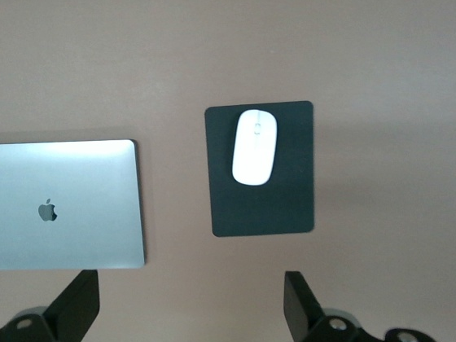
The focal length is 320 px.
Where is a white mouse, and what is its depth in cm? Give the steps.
Location: (256, 135)
Opposite edges: (249, 185), (259, 111)
Size in the image = √((259 − 249)² + (185 − 111)²) = 75 px
True size ≈ 11.1 cm
Depth = focal length × true size ÷ size in the image = 320 × 11.1 ÷ 75 = 47.4 cm
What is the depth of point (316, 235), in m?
0.511
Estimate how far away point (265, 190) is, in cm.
49.9
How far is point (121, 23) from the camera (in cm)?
46.0
